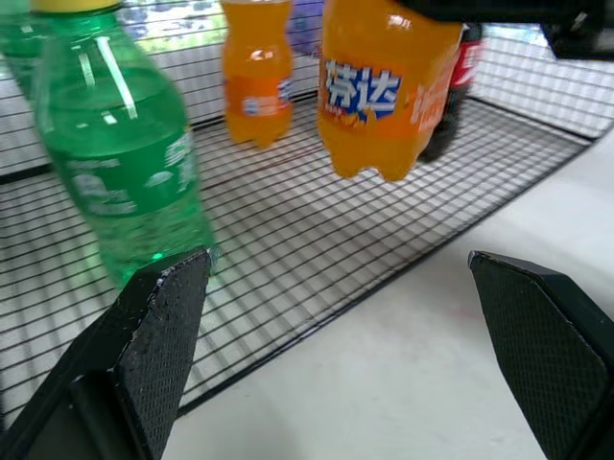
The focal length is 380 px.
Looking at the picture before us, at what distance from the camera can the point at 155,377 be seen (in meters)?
0.07

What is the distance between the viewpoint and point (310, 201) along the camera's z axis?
290 millimetres

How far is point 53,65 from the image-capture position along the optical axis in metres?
0.14

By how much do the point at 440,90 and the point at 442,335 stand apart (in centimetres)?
12.3

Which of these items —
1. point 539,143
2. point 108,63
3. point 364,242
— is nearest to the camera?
point 108,63

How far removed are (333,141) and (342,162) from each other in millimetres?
13

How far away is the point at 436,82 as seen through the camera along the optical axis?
0.526ft

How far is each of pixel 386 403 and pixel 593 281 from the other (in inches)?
6.30

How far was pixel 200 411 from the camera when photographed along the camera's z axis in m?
0.17

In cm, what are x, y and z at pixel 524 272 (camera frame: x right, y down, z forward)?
(4.5, 0.9, 7.8)

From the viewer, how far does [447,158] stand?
0.34 metres

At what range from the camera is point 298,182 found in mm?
311

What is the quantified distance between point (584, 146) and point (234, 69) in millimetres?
330

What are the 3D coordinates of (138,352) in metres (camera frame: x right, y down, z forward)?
(-0.028, 0.020, 0.062)

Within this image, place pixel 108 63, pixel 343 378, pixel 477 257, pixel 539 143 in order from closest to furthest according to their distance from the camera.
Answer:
pixel 477 257
pixel 108 63
pixel 343 378
pixel 539 143

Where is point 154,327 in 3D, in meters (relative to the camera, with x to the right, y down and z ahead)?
(-0.027, 0.017, 0.067)

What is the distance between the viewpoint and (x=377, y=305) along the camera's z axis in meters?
0.21

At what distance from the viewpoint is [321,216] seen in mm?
277

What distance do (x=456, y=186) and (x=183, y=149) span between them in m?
0.22

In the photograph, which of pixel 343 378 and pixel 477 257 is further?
pixel 343 378

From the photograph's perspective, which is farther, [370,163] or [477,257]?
[370,163]

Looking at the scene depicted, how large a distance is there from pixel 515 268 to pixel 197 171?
0.488ft

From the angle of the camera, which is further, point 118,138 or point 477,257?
point 118,138
